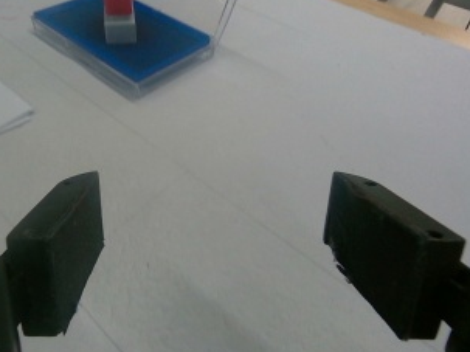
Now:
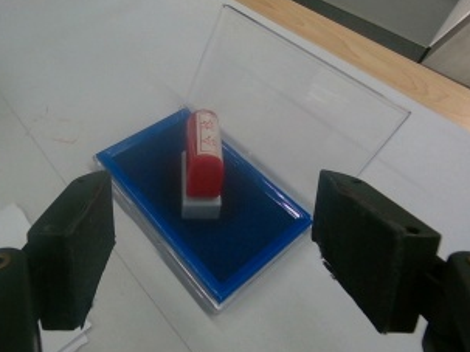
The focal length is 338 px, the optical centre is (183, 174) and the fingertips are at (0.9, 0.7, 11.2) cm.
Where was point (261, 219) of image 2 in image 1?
[170, 41]
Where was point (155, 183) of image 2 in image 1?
[85, 27]
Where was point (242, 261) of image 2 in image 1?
[155, 61]
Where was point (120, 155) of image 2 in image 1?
[56, 14]
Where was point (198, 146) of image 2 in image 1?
out of view
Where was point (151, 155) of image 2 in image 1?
[81, 13]
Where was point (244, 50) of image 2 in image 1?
out of view
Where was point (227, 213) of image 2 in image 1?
[142, 37]
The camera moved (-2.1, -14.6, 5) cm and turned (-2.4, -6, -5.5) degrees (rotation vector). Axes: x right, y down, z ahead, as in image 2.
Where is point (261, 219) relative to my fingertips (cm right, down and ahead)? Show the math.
In image 1: (170, 41)
Lens distortion: small
Without the rotation = (170, 41) rotated by (2.4, 6, 5.5) degrees = (219, 25)
Disparity in y = 25 − 219 = -194 px
Pixels from centre = 25 − 174 = -149 px
Depth = (focal length × move down − pixels from centre × move ahead) / disparity = (338 × (-14.6) − (-149) × 5) / (-194) = (-4934.8 − (-745)) / (-194) = -4189.8 / (-194) = 21.6 cm
Right of the camera = (x − centre x) × depth / focal length = (261 − 183) × 21.6 / 338 = 5.0 cm
Down from the camera = (y − centre y) × depth / focal length = (219 − 174) × 21.6 / 338 = 2.9 cm
Offset = (right, down, depth) − fingertips = (5.0, 2.9, 21.6) − (0.9, 0.7, 11.2) = (4.1, 2.2, 10.4) cm
Between the fingers? no
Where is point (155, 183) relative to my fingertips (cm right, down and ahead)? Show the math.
In image 1: (85, 27)
Lens distortion: small
Without the rotation = (85, 27) rotated by (2.4, 6, 5.5) degrees = (136, 6)
Disparity in y = 6 − 183 = -177 px
Pixels from centre = 6 − 174 = -168 px
Depth = (focal length × move down − pixels from centre × move ahead) / disparity = (338 × (-14.6) − (-168) × 5) / (-177) = (-4934.8 − (-840)) / (-177) = -4094.8 / (-177) = 23.1 cm
Right of the camera = (x − centre x) × depth / focal length = (155 − 183) × 23.1 / 338 = -1.9 cm
Down from the camera = (y − centre y) × depth / focal length = (183 − 174) × 23.1 / 338 = 0.6 cm
Offset = (right, down, depth) − fingertips = (-1.9, 0.6, 23.1) − (0.9, 0.7, 11.2) = (-2.8, -0.1, 11.9) cm
Between the fingers? no
